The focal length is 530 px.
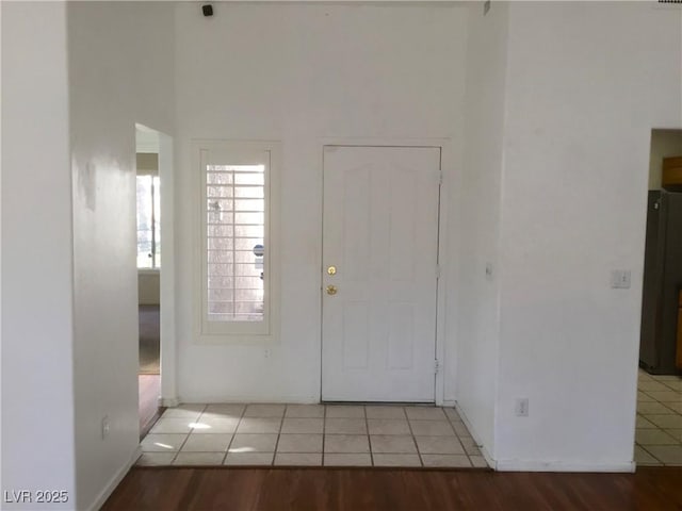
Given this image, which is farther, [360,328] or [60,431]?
[360,328]

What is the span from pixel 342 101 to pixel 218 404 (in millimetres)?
2487

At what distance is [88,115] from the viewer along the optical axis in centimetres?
247

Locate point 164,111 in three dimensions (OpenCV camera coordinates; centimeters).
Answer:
(-123, -101, 367)

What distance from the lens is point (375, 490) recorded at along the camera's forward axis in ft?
9.31

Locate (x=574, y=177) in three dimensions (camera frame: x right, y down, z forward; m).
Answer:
(1.33, -0.44, 2.98)

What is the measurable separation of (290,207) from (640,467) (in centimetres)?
285

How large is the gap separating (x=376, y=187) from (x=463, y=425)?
1.84 meters

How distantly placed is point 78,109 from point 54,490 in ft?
5.61

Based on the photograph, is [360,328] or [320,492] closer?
[320,492]

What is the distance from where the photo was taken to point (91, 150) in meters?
2.49

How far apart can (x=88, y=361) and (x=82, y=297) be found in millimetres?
319

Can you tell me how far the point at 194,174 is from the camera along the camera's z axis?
396 centimetres

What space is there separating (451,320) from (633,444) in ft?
4.69

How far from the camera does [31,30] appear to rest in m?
2.24

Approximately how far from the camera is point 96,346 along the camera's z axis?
257 cm

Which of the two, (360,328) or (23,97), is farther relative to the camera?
(360,328)

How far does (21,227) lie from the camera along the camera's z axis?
2.27 m

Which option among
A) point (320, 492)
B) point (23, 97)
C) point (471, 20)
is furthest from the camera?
point (471, 20)

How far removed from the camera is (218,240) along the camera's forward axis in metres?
4.00

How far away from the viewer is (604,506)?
2723 millimetres

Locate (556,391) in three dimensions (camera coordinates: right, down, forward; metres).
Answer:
(1.25, 0.79, 3.06)

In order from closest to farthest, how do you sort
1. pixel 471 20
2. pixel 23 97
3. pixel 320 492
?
pixel 23 97, pixel 320 492, pixel 471 20
